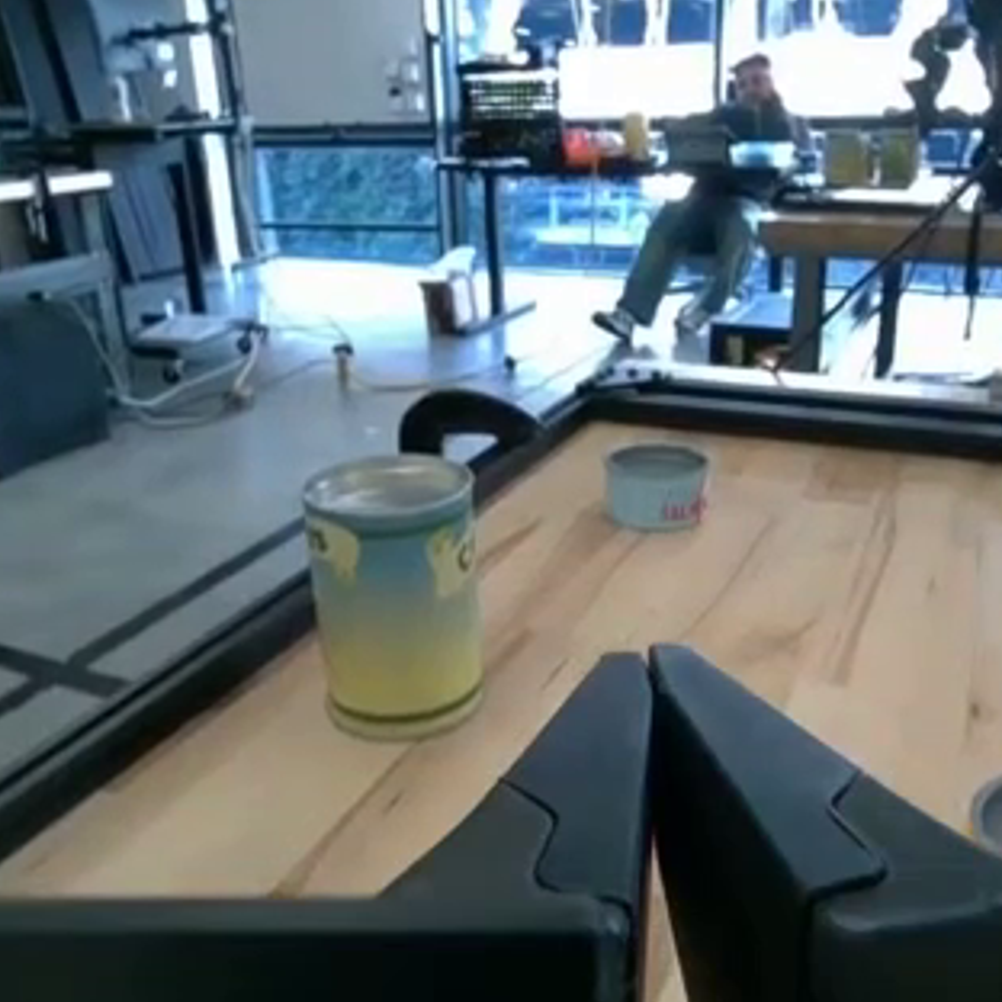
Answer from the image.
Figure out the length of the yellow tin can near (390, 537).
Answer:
~11.5 centimeters.
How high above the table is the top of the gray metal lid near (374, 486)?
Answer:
~9.8 centimeters.
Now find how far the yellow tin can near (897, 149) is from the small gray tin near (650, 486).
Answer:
~177.3 centimeters.
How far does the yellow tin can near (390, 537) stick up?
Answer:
~9.8 centimeters.
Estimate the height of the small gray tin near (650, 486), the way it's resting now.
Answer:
~2.8 centimeters.
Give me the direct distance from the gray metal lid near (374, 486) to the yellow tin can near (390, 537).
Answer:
~3.1 centimeters.
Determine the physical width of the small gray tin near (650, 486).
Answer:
~5.7 centimeters.
